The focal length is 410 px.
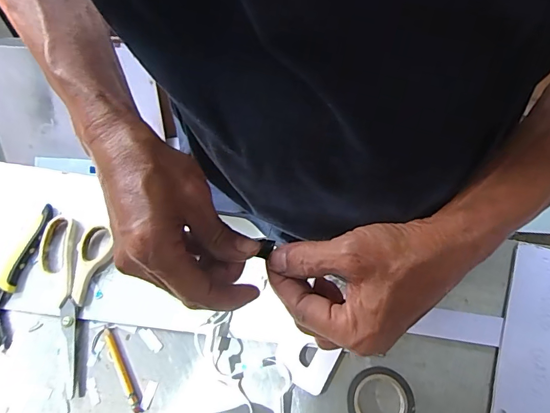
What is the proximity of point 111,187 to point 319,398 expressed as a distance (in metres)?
0.282

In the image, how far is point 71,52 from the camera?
27.8 centimetres

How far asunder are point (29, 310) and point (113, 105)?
306 millimetres

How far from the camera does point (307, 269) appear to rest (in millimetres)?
257

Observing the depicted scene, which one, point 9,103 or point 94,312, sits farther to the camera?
point 9,103

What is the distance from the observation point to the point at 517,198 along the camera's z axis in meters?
0.235

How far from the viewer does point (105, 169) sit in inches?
10.14

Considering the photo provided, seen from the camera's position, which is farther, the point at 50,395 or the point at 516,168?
the point at 50,395

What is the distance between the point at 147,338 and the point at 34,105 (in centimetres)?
117.9

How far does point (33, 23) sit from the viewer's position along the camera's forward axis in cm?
28.4

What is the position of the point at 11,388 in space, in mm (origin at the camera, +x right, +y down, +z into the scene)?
(-264, 182, 428)

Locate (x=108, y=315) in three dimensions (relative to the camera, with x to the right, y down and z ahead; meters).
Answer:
(-0.176, 0.115, 0.446)

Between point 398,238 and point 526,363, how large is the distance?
25.7 cm

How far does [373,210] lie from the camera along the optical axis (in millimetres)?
302

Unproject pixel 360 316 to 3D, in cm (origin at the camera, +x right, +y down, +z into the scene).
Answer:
(5.1, 6.4, 23.8)

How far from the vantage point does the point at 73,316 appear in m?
0.442

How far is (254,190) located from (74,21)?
17.4 centimetres

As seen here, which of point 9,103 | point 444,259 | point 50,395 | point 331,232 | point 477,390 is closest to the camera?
point 444,259

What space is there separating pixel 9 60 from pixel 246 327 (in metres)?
1.264

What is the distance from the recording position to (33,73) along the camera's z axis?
4.230ft

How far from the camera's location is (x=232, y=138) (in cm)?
28.5

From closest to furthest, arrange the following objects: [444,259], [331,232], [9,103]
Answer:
[444,259] → [331,232] → [9,103]

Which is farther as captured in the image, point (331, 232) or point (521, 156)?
point (331, 232)
